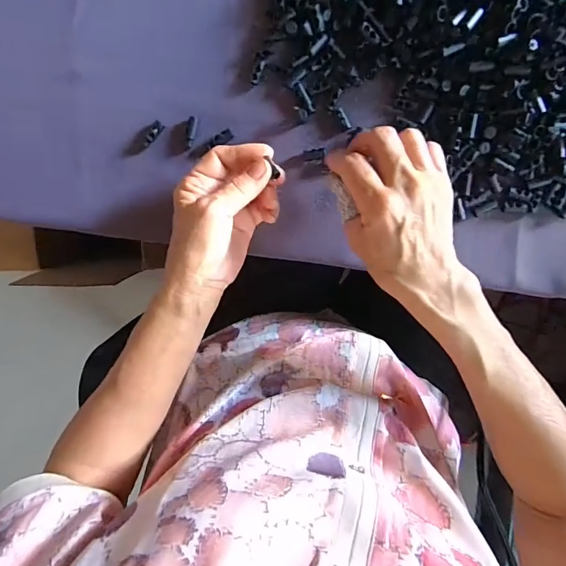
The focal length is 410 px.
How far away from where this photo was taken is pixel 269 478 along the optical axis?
0.263m

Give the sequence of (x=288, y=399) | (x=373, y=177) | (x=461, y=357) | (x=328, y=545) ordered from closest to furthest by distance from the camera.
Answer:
(x=328, y=545) → (x=373, y=177) → (x=461, y=357) → (x=288, y=399)

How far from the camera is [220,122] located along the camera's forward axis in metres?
0.341

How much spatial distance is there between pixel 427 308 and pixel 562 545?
18.9 cm

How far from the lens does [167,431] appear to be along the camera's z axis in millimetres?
378

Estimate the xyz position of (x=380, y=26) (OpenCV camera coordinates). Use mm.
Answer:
(72, -190, 305)

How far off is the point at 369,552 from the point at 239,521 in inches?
3.01

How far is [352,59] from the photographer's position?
1.058ft

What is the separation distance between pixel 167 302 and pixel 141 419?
0.106 m

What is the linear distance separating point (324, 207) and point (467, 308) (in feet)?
0.465

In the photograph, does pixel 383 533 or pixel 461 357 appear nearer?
pixel 383 533

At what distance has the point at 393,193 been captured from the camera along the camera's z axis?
26.0 cm

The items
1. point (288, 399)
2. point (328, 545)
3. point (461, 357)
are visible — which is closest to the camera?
point (328, 545)

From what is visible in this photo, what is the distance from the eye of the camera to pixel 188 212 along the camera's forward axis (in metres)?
0.296

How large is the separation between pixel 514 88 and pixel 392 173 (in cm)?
12.9

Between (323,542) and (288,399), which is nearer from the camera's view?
(323,542)

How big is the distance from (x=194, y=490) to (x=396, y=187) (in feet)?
0.735

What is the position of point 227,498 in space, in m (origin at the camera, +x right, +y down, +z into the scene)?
(-0.032, 0.124, 0.240)

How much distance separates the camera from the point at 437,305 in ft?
0.924

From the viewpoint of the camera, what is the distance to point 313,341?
0.383 m

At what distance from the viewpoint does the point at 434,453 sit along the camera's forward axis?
13.55 inches

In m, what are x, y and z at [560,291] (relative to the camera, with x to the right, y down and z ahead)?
(0.238, 0.007, 0.356)

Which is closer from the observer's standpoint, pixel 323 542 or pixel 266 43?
pixel 323 542
